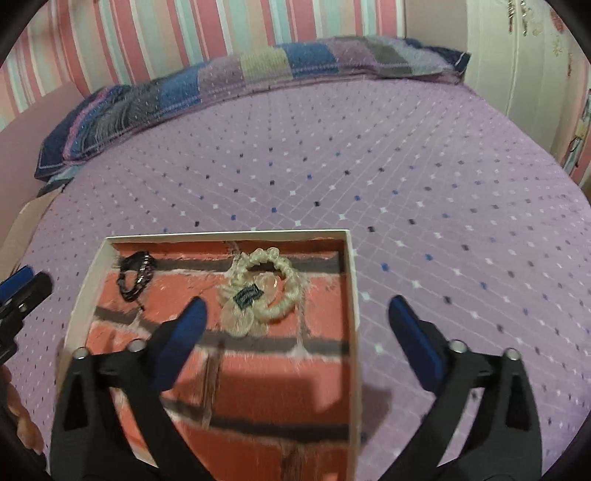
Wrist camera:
Estimate how far the black scrunchie @ <140, 261> lies from the cream scrunchie @ <251, 319> in the physical scene. Give it in cm. Number only. Answer: 17.0
Confirm or deny: the cream scrunchie @ <251, 319> is wider than 3.7 centimetres. Answer: Yes.
Depth estimate for the black scrunchie @ <140, 261>, please. Give it in cm. Number only. Answer: 23.9
